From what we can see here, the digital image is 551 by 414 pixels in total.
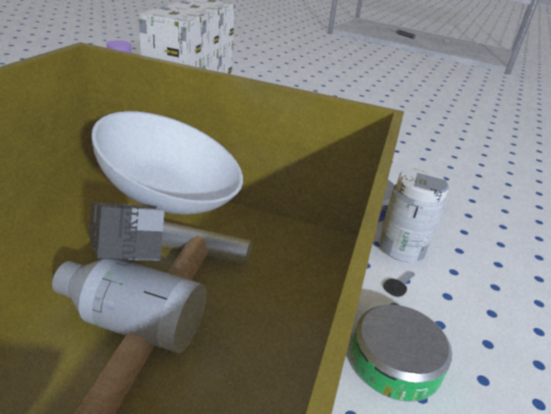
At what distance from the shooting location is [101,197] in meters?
0.584

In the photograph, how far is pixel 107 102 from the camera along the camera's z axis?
1.924ft

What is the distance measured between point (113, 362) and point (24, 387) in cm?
7.2

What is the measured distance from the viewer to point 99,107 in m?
0.594

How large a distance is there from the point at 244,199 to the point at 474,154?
0.473 m

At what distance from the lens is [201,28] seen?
577 millimetres

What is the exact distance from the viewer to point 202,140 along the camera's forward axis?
1.572ft

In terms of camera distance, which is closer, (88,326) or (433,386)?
(433,386)

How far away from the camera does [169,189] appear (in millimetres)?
438

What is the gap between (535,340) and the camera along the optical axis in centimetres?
45.5

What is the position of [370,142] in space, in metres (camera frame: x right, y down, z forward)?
(0.106, -0.071, 0.502)

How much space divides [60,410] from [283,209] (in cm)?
32.9

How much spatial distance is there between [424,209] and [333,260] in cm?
11.7

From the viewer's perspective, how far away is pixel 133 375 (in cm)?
35.9

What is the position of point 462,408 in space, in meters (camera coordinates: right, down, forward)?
(0.160, 0.171, 0.382)

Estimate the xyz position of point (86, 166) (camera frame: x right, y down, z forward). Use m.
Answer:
(-0.256, -0.054, 0.624)

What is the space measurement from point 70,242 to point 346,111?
1.101 ft

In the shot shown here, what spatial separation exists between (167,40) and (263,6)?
1.394m

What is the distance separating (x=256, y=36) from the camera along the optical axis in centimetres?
138.5
